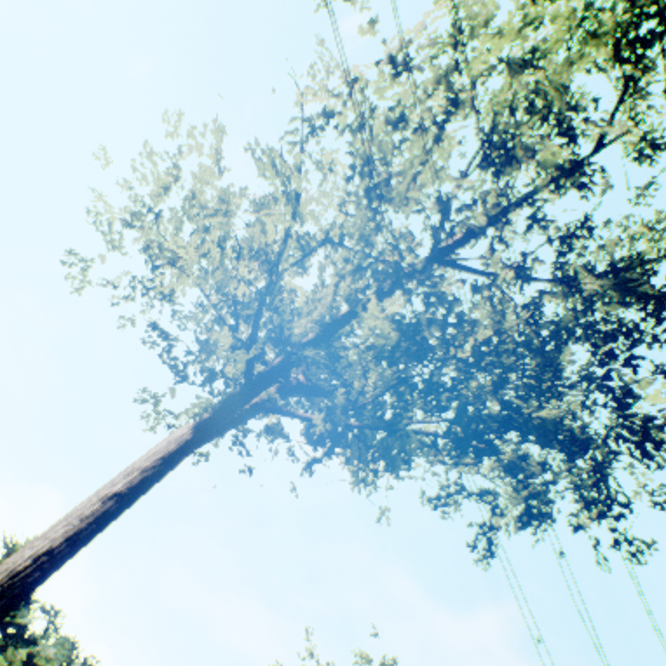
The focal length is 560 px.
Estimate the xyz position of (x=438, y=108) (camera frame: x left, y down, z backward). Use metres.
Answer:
(-1.48, -3.35, -9.13)

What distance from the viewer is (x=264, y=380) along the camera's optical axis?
10643mm

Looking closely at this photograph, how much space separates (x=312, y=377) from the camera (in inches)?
724

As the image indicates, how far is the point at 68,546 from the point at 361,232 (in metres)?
6.94

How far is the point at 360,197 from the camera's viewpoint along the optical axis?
32.8 ft

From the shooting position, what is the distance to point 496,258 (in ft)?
41.7

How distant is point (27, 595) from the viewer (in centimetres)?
668

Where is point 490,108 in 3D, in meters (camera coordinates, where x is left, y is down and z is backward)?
(-2.86, -4.21, -11.67)

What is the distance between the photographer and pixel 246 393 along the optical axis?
10.4 meters

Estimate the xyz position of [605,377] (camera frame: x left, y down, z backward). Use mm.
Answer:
(-5402, 993, -12383)

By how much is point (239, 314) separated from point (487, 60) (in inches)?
225

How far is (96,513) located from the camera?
7.77 metres

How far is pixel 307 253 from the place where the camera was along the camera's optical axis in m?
9.70

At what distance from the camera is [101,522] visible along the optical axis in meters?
7.78

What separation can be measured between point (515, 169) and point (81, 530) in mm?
11719
